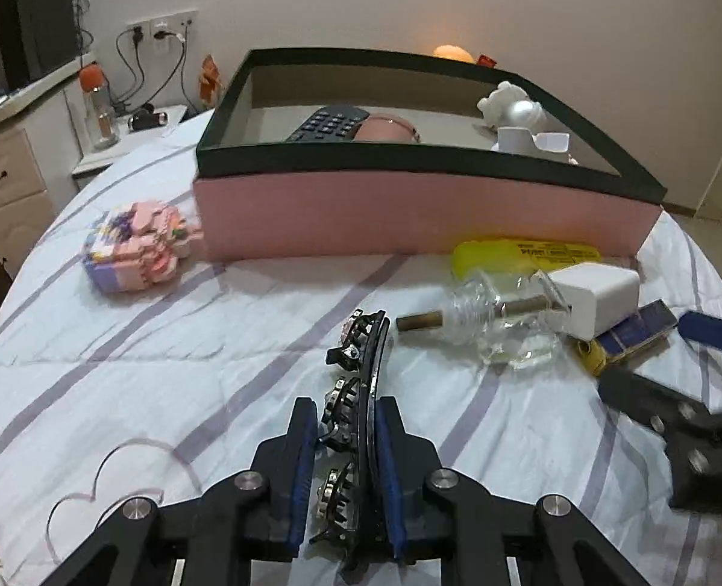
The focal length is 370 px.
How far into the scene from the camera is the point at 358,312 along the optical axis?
15.0cm

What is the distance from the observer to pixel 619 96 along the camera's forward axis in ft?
4.280

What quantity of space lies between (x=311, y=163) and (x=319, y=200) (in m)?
0.017

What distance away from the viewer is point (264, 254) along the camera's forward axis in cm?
16.8

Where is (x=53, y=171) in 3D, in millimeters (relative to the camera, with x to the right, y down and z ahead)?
(-760, -320, 657)

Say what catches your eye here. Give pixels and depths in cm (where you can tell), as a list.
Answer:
- black hair clip (358, 394): 11.2 cm
- bed (169, 374): 12.1 cm
- glass bottle (496, 326)

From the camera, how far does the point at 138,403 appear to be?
11.1 cm

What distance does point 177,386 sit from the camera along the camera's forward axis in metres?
0.119

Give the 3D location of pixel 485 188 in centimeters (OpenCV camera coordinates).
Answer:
(5.7, -4.8, 16.0)

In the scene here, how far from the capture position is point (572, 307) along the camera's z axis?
141 mm

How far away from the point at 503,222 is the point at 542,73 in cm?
151.9

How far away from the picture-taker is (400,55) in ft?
0.990

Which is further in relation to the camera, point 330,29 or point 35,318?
point 330,29

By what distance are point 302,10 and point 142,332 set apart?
3.944 feet

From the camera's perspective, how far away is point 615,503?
98 mm

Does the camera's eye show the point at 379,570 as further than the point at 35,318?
No

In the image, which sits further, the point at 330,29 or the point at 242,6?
the point at 330,29

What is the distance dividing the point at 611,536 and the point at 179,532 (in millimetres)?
138
